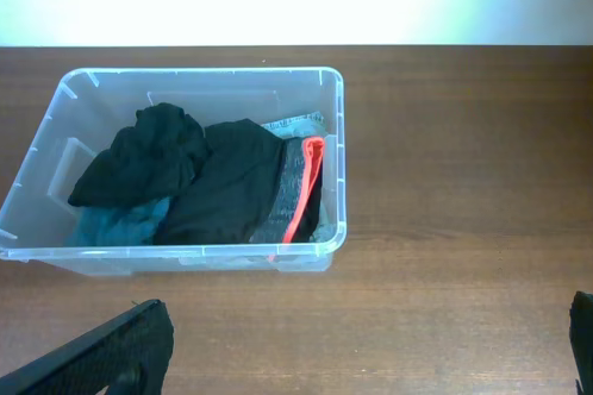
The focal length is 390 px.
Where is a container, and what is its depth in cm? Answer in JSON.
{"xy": [264, 95], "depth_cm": 58.3}
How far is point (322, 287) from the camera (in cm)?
53.2
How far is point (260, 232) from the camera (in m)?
0.479
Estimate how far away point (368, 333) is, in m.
0.503
